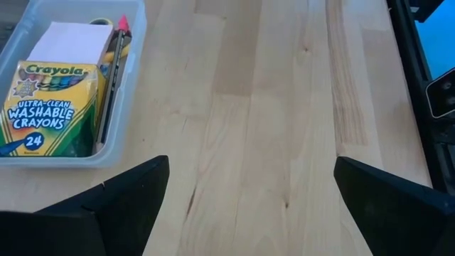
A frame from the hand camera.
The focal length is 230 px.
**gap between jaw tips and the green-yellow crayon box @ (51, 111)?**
roughly 20.5 cm

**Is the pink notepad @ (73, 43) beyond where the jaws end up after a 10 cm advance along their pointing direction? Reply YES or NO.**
YES

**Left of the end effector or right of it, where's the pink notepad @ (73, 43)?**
I'm going with left.

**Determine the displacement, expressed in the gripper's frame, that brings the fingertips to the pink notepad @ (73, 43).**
It's 19.6 cm to the left, 6.0 cm up and 19.2 cm forward in the gripper's frame.

